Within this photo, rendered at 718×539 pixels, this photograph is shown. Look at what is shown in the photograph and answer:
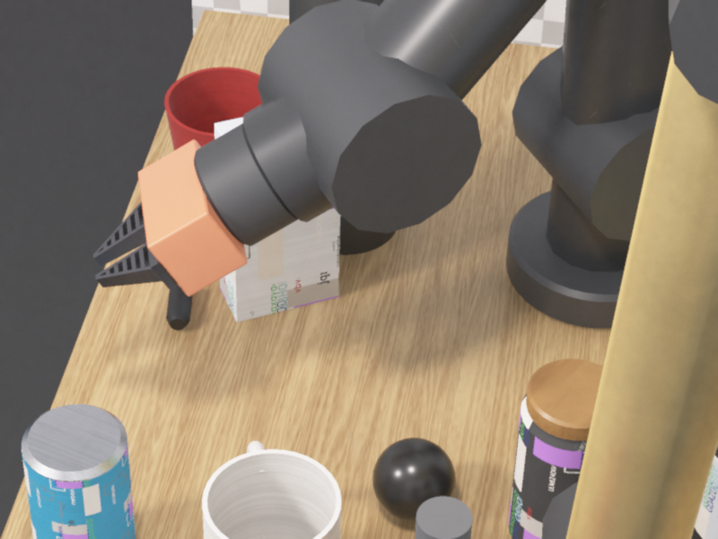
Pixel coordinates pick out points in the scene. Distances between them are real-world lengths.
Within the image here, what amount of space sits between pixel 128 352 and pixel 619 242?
0.375m

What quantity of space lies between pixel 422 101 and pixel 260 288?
0.317 meters

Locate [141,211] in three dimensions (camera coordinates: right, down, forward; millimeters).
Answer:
(-147, -39, 1334)

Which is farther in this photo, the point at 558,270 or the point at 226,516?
the point at 558,270

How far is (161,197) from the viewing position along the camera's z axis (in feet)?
4.228

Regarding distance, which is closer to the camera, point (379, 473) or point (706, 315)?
point (706, 315)

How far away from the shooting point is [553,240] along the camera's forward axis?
1.507m

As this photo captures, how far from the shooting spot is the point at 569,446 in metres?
1.245

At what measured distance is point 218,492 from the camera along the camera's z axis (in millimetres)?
1254

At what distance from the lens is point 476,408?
4.708ft

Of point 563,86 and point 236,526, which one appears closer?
point 236,526

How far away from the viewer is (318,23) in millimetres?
1267

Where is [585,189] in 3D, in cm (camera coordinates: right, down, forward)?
(16.1, -5.7, 140.8)

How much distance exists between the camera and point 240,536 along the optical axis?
130.2cm

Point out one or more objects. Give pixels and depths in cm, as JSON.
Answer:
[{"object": "mug", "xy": [271, 498], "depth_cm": 128.7}, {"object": "plug", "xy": [179, 309], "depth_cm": 148.0}]

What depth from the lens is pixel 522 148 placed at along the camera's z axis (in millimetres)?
1663

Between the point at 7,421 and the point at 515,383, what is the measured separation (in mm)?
1277

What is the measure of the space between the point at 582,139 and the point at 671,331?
459 millimetres
